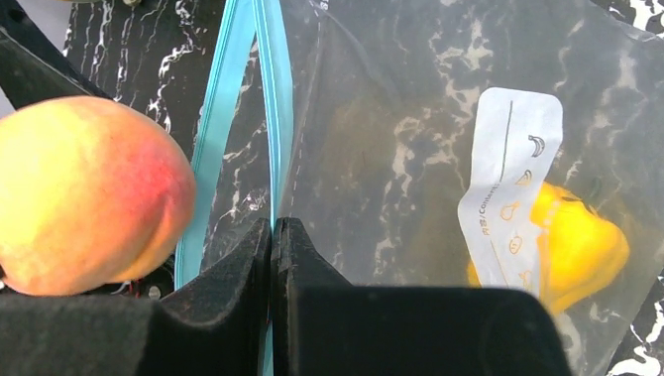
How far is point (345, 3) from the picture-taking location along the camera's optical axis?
1.189 feet

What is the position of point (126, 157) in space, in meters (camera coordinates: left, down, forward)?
(0.064, -0.010, 0.129)

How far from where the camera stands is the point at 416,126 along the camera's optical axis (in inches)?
14.21

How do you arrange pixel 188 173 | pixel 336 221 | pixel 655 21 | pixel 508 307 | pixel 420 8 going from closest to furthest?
1. pixel 508 307
2. pixel 188 173
3. pixel 655 21
4. pixel 420 8
5. pixel 336 221

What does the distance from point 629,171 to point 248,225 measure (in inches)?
12.69

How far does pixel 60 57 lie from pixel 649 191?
34.4cm

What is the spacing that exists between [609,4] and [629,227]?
0.15 m

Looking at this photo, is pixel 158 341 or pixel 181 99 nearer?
pixel 158 341

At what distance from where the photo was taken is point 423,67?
35.5 centimetres

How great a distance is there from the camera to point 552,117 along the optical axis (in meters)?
0.32

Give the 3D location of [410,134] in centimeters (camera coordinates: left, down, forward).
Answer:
(-6.5, -4.5, 36.3)

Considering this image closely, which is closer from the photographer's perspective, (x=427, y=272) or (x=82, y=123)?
(x=82, y=123)

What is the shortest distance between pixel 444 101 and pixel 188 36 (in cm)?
31.3

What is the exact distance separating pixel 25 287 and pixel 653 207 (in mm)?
339

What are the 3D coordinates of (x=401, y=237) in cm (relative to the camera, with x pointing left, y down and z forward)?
(-5.8, 4.2, 37.0)

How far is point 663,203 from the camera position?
28.3 centimetres

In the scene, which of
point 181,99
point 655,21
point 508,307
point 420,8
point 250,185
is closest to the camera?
point 508,307

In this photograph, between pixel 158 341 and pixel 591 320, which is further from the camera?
pixel 591 320

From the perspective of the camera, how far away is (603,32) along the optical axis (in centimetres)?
30.5

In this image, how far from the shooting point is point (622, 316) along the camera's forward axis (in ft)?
0.96

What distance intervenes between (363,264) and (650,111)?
0.754 ft

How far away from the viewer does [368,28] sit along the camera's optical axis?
0.36 metres

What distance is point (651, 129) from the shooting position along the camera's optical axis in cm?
28.9
